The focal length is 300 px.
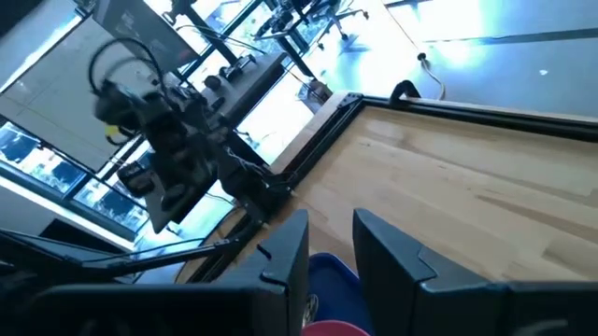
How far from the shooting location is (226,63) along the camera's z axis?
149.0cm

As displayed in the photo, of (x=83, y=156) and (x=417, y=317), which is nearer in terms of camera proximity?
(x=417, y=317)

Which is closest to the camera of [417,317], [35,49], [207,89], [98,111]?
[417,317]

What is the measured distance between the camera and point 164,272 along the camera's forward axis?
939mm

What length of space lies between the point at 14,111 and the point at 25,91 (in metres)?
0.212

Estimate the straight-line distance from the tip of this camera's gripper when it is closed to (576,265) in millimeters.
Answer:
400

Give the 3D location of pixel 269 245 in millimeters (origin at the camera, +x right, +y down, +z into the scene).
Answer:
(-9, 19, 75)

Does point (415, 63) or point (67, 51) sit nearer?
point (415, 63)

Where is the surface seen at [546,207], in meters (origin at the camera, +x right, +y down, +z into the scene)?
(0.327, 0.053, 0.407)

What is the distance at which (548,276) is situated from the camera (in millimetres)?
360

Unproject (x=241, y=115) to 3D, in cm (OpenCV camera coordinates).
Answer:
(-23.2, -19.8, 113.1)

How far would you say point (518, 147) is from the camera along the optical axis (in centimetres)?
48.7

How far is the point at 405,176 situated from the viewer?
0.598 metres

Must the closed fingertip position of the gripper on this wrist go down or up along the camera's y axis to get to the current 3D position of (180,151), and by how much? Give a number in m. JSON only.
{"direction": "up", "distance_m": 0.046}

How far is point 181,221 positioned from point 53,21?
300.8 centimetres

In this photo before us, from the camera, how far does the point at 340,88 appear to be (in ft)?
9.869

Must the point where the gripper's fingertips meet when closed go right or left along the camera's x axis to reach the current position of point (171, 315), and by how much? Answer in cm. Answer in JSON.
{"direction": "left", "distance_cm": 2.6}

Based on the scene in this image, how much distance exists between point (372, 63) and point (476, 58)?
1.074 m

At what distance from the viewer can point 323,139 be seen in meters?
0.835

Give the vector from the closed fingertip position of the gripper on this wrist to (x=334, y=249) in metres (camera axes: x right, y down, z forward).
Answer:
(0.049, 0.140, 0.483)

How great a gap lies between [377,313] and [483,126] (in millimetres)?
579

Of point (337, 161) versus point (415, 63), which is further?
point (415, 63)

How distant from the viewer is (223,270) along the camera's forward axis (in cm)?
77.7

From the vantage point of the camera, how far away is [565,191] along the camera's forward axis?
0.404m

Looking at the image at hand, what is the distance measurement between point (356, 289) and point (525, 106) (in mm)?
1538

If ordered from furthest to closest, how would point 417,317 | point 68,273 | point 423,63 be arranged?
1. point 423,63
2. point 68,273
3. point 417,317

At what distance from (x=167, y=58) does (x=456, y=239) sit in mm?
1184
